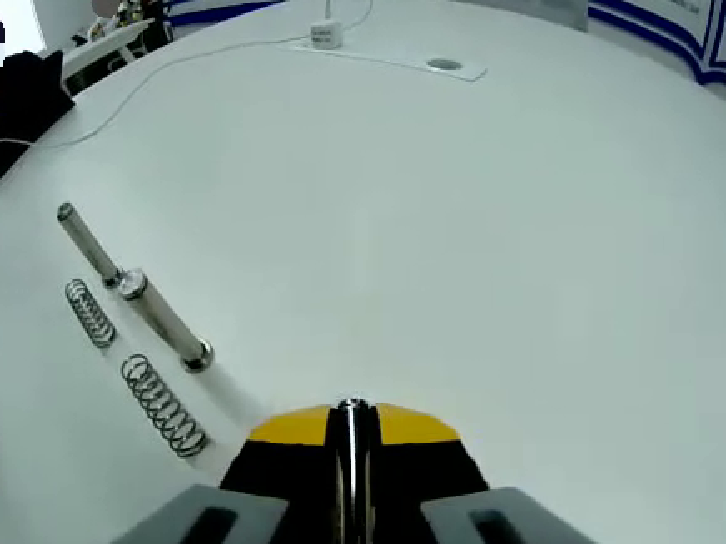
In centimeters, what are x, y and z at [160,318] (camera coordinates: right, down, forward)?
(-7.3, 1.8, 11.2)

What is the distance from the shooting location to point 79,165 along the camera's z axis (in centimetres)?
27.7

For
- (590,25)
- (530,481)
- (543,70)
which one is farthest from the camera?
(590,25)

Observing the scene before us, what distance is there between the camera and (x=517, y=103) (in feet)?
0.94

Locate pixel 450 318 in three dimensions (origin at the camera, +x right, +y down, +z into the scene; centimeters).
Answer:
(3.9, 2.1, 15.3)

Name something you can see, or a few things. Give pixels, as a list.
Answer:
- metal pin (350, 484)

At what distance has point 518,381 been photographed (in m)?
0.13

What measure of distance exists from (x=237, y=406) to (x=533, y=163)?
9.31 inches

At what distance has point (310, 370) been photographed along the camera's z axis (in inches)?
5.57

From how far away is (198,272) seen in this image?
17.7cm

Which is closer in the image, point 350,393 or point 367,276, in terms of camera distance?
point 350,393

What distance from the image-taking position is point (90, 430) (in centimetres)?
11.8

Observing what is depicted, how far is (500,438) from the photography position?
0.12m

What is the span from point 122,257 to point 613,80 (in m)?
0.61

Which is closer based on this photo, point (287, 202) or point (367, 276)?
point (367, 276)

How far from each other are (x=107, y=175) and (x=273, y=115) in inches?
6.62

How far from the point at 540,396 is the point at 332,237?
130mm

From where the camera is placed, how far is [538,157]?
22.8cm
